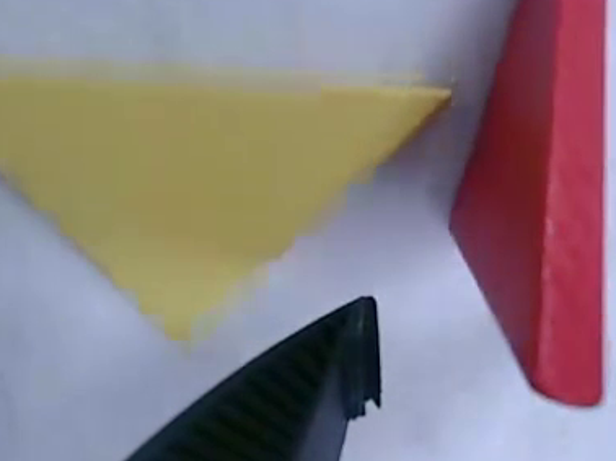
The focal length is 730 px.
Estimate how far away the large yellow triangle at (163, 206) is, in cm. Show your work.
Physical size: about 4.8 cm
Edges: (155, 316), (175, 68)
Size in the image = sqrt((175 - 155)^2 + (316 - 68)^2) = 249 px
Depth = focal length * physical size / size in the image = 730 * 4.8 / 249 = 14.1 cm
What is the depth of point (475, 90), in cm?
13.9
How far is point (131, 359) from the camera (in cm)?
14.7
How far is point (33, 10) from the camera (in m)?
0.131
